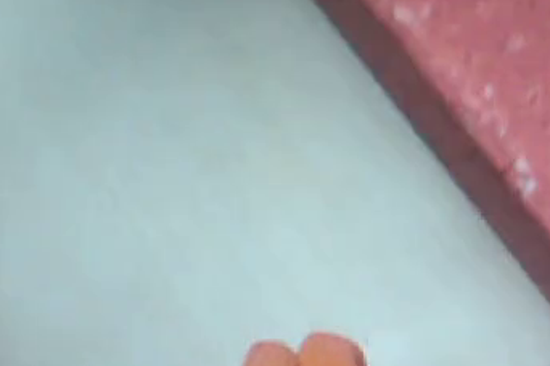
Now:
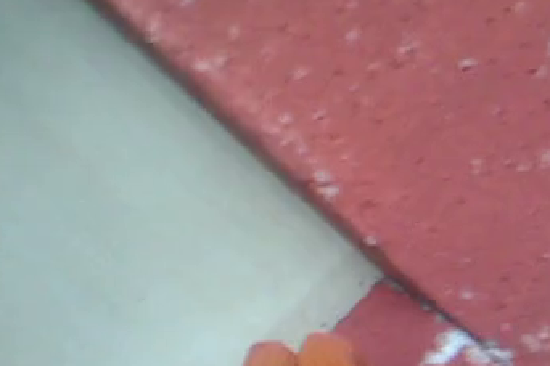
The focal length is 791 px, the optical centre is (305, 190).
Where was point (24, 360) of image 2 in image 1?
out of view
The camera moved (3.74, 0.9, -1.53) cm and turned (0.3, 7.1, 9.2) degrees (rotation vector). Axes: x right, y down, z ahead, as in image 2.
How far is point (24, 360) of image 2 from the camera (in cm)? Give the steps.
In image 1: out of view, so can't triangulate
Depth by eye ≈ 18.7 cm
